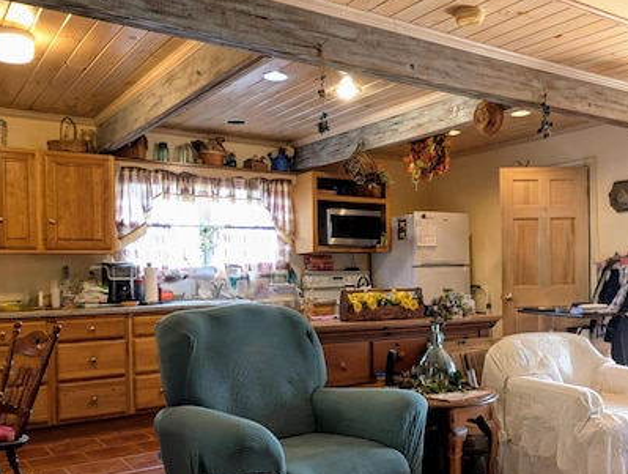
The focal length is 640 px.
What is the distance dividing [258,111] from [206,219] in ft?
4.30

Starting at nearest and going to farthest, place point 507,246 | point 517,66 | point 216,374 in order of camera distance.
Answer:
point 216,374, point 517,66, point 507,246

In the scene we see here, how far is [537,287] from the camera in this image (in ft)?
18.1

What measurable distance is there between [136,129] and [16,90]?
88 cm

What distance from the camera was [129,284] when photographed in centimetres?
528

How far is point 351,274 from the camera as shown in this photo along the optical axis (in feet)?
21.9

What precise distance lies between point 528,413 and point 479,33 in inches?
77.1

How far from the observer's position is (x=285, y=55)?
2.82 m

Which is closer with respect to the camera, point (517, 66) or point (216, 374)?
point (216, 374)

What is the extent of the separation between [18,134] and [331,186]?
2815 millimetres

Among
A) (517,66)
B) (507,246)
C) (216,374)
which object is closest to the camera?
(216,374)

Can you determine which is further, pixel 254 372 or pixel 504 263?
pixel 504 263

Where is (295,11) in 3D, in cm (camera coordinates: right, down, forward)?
(-8, -100, 281)

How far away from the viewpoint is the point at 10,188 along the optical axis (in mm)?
4805

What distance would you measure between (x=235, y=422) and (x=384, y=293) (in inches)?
70.4

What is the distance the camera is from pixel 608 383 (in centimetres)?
359

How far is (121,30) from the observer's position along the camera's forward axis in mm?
3354

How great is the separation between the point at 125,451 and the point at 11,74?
8.48 ft

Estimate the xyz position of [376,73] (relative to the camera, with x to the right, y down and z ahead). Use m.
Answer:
(0.31, -0.80, 3.10)

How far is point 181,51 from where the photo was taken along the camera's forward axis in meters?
3.66

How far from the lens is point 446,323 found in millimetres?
3861

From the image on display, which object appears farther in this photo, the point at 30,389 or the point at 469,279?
the point at 469,279

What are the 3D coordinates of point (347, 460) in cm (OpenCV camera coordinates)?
(13, 85, 242)
